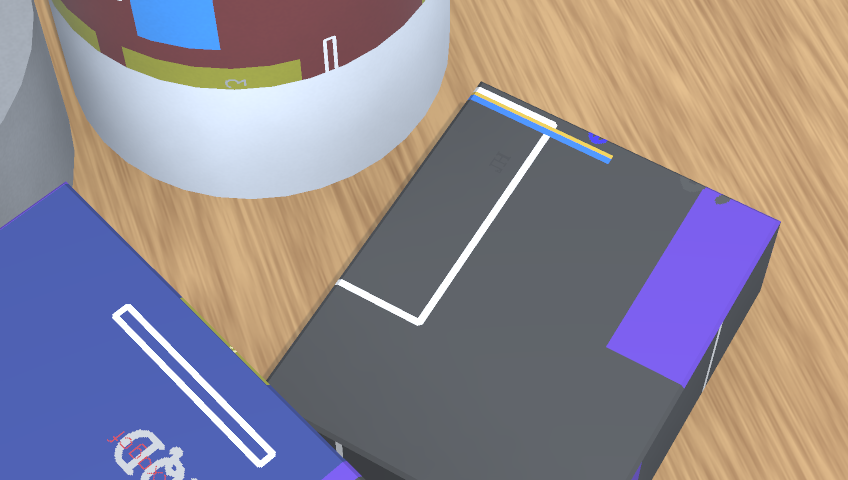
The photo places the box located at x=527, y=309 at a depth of 347 millimeters.
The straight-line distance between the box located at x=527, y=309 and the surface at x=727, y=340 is 47 millimeters.
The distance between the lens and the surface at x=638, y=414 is 335 millimeters.
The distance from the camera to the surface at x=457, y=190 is 362 millimeters.
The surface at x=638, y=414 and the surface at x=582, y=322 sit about 22 millimeters from each other.
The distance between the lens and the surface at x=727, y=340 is 368 millimeters.
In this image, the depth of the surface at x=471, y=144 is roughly 368 millimeters.
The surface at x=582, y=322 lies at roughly 346 millimeters from the camera.
